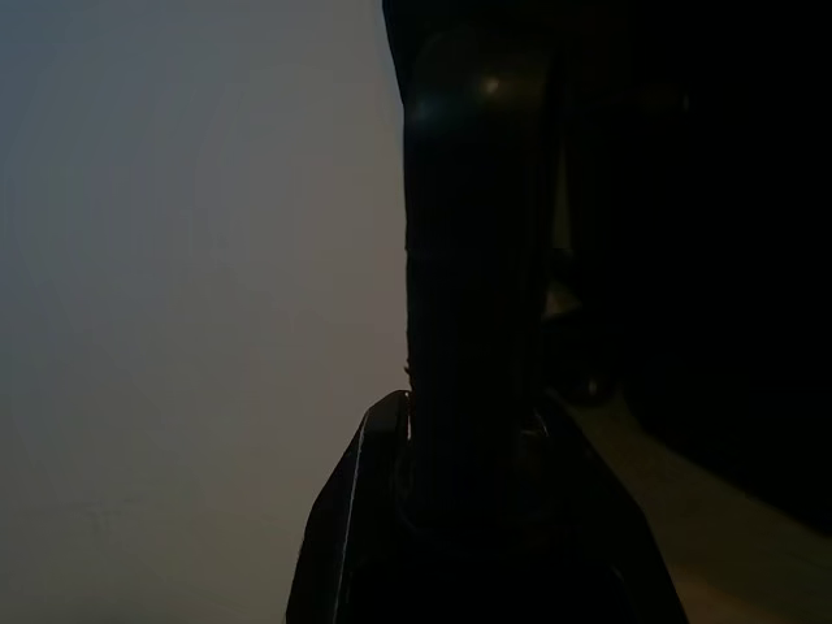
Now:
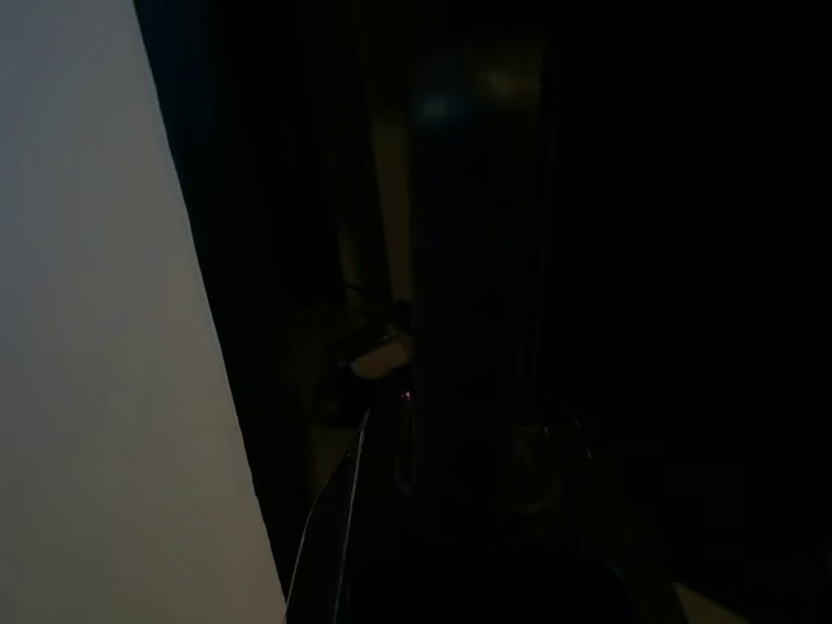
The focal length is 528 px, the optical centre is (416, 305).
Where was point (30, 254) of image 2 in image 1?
[235, 196]
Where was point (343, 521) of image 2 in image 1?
on the gripper
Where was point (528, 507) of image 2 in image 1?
on the gripper
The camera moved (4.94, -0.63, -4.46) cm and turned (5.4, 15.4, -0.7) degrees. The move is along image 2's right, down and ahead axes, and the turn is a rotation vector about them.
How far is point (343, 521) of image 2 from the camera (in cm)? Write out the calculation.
Same point in image 1: it moves with the camera, so can't triangulate
Estimated depth ≈ 6.7 cm
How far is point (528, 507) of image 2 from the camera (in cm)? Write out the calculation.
Same point in image 1: it moves with the camera, so can't triangulate
Estimated depth ≈ 6.5 cm
